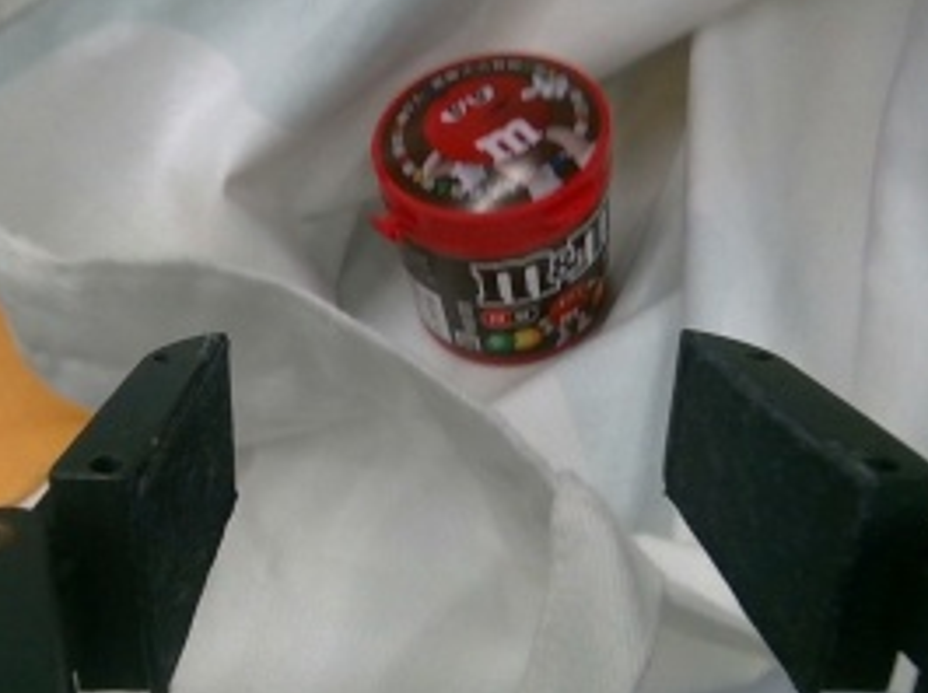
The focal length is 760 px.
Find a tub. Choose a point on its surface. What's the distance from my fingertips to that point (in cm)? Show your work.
Where the fingertips would meet: at (440, 387), depth ≈ 11.2 cm
Tub: at (502, 211), depth ≈ 18.7 cm
Ahead = object depth − fingertip depth = 18.7 − 11.2 = 7.5 cm
Right of the fingertips ≈ 2.2 cm
Down from the fingertips ≈ -3.9 cm
Straight-line distance = √(ahead² + right² + down²) = √(7.5² + 2.2² + (-3.9)²) = 8.7 cm
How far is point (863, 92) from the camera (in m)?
0.238
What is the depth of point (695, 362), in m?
0.094
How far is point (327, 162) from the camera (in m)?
0.244
